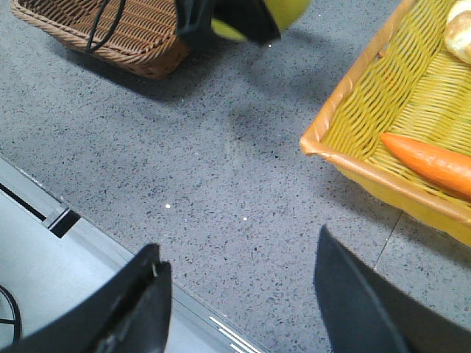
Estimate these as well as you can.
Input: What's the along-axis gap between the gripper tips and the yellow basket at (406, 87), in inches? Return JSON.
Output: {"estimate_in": 10}
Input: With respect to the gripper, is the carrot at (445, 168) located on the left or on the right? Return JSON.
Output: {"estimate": "right"}
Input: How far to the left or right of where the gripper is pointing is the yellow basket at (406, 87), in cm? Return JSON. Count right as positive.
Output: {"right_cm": 16}
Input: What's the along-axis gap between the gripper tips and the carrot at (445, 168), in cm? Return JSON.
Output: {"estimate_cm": 16}
